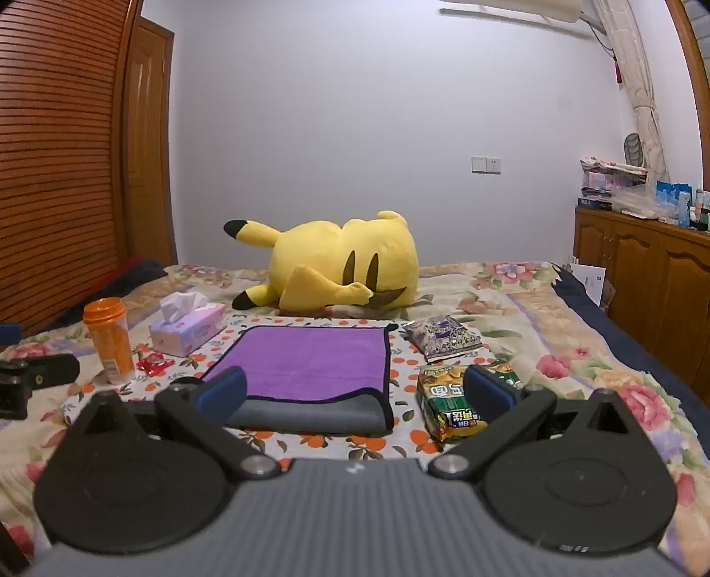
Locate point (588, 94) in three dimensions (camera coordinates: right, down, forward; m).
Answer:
(1.449, -1.236, 1.393)

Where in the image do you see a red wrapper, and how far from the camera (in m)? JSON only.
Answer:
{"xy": [153, 364], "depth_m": 0.497}

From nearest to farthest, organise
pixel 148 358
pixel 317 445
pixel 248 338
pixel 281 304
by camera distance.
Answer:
pixel 317 445 < pixel 148 358 < pixel 248 338 < pixel 281 304

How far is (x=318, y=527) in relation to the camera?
0.135ft

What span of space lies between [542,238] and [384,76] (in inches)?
52.29

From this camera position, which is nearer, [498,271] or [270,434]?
[270,434]

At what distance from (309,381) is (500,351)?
0.354 m

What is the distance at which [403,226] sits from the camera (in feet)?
2.730

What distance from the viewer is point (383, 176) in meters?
1.764

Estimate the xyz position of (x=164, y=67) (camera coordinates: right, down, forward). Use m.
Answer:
(-1.313, -1.532, 1.562)

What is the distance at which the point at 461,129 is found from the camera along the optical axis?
63.97 inches

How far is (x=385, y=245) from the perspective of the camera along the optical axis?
2.560ft

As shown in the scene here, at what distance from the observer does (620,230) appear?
118.3 centimetres

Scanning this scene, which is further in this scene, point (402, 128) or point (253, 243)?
point (402, 128)

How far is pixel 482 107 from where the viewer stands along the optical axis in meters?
1.566

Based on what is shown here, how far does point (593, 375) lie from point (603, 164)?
147.2cm

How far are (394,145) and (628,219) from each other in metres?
1.297

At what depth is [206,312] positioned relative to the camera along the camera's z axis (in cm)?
62.6

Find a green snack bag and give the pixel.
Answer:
(457, 400)
